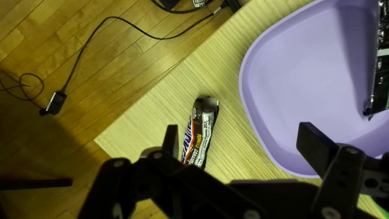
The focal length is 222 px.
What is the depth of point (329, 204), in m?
0.072
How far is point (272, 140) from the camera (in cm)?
26.9
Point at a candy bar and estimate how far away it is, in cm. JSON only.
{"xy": [199, 134], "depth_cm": 25.2}
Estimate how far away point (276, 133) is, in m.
0.270
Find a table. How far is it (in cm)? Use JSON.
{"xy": [155, 112], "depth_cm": 27.1}
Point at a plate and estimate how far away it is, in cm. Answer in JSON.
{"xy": [298, 76], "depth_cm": 25.0}
